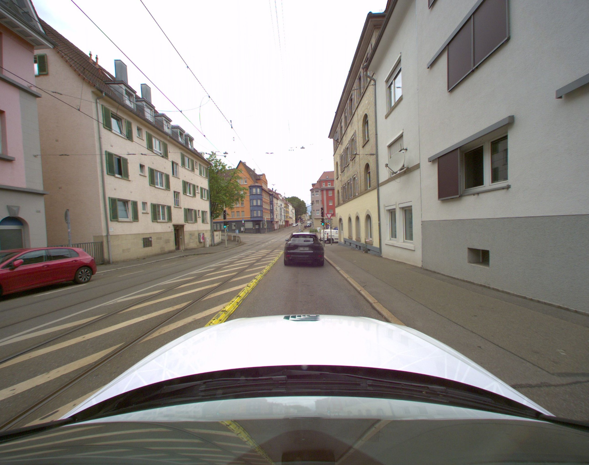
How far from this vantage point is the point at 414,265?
28.0 ft

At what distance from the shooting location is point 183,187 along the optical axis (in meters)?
23.1

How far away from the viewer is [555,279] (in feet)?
12.1

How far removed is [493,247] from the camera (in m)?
4.87

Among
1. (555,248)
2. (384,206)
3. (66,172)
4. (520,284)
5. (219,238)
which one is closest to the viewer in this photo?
(555,248)

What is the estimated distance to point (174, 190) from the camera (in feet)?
70.7

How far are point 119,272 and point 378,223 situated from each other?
13.4 m

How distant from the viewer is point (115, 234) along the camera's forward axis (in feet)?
47.3

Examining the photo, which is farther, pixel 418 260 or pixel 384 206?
pixel 384 206

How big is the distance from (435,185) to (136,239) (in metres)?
18.9

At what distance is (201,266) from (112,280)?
11.8 feet

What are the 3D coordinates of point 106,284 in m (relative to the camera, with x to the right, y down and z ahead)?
(-6.53, 1.79, 7.50)

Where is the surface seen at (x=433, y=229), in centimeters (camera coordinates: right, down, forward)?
(432, -5, 704)

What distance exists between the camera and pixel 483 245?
16.9 ft

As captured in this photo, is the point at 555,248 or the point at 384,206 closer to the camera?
the point at 555,248

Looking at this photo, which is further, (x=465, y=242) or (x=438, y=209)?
(x=438, y=209)

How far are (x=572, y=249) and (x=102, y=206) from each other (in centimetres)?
1931

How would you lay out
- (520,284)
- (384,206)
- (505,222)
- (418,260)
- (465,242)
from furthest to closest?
(384,206) → (418,260) → (465,242) → (505,222) → (520,284)

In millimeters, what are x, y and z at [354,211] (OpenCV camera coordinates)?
(4506, -1548, 17868)

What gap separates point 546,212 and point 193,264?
1336 centimetres

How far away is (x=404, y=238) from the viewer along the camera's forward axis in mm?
9789

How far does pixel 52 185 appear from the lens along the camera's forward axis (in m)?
13.4

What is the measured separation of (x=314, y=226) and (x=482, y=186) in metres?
73.5
